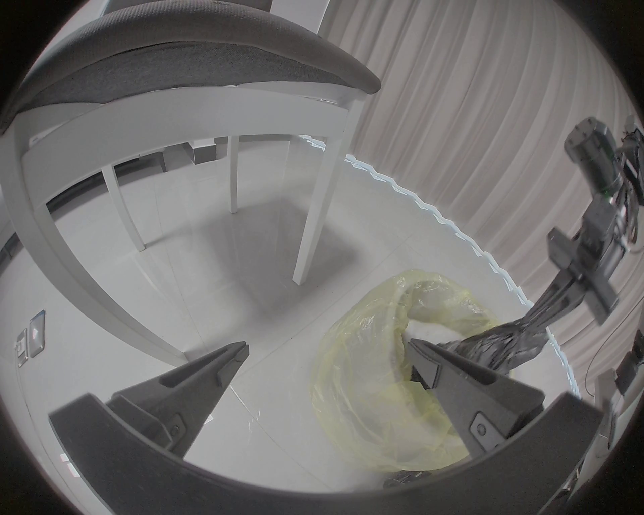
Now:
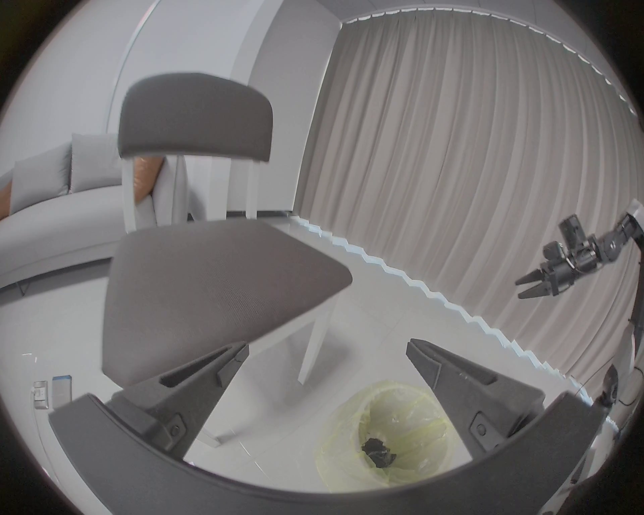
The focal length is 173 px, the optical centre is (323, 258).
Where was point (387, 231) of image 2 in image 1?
[401, 147]
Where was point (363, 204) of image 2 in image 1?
[376, 115]
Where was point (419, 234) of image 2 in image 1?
[437, 154]
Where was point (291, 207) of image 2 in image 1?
hidden
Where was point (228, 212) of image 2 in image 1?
hidden
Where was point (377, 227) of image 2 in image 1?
[390, 141]
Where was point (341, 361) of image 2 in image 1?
[346, 264]
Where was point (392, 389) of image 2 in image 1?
[427, 277]
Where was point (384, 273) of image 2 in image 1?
[394, 192]
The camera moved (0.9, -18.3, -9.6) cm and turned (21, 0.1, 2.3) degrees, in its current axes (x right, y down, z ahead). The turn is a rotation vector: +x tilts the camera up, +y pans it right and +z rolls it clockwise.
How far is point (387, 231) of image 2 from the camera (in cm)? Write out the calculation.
In image 1: (401, 147)
Lens distortion: too large to triangulate
Depth by eye ≈ 149.6 cm
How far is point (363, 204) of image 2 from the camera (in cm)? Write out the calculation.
In image 1: (376, 115)
Lens distortion: too large to triangulate
Depth by eye ≈ 157.1 cm
